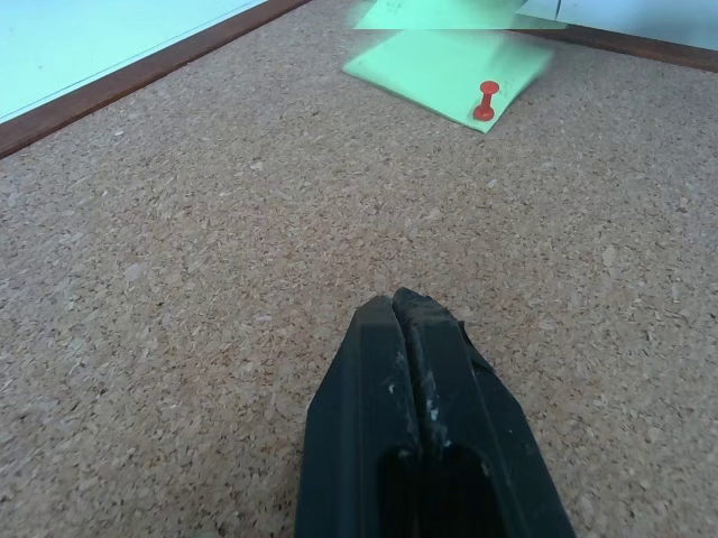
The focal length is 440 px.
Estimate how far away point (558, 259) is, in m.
0.12
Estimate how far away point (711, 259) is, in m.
0.12
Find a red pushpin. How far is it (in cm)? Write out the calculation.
Location: (482, 112)
Edge pixels: (482, 121), (489, 81)
Apparent size = √((489 − 482)² + (121 − 81)²) = 41 px
Actual size ≈ 1.5 cm
Distance = focal length × actual size / apparent size = 440 × 1.5 / 41 = 16.1 cm
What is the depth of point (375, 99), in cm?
17.6
